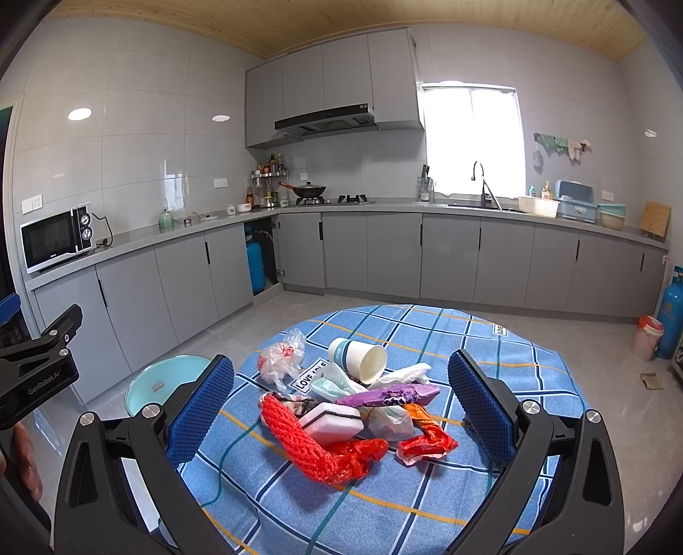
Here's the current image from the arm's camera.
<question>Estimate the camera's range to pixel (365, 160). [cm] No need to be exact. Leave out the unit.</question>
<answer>239</answer>
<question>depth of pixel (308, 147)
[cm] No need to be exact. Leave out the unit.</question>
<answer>257</answer>
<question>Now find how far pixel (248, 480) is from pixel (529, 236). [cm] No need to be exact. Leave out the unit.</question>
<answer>204</answer>
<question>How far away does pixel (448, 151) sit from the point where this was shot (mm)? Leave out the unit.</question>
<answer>2066</answer>
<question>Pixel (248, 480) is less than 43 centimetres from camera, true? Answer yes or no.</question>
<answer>Yes.</answer>
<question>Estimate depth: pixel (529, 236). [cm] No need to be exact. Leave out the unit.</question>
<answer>151</answer>
